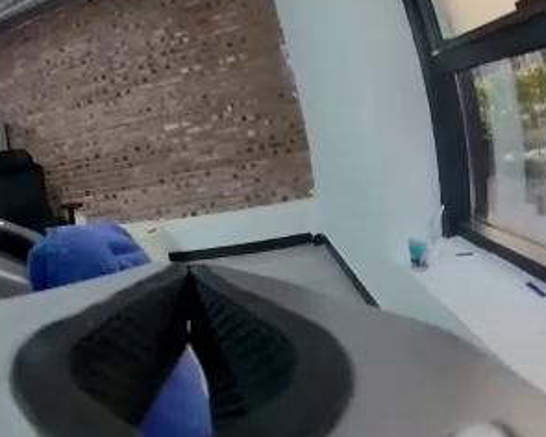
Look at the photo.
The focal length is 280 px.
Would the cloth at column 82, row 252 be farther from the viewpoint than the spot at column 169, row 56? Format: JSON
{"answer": false}
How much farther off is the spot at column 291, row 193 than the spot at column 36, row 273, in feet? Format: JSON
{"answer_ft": 6.9}
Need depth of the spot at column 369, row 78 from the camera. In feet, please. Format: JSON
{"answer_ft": 3.2}
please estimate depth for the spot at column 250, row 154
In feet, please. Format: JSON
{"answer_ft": 6.9}
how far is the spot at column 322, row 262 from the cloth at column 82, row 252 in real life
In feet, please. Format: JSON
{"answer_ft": 6.4}
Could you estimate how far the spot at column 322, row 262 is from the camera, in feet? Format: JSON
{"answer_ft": 6.5}
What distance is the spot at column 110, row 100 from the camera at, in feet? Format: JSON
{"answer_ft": 6.0}
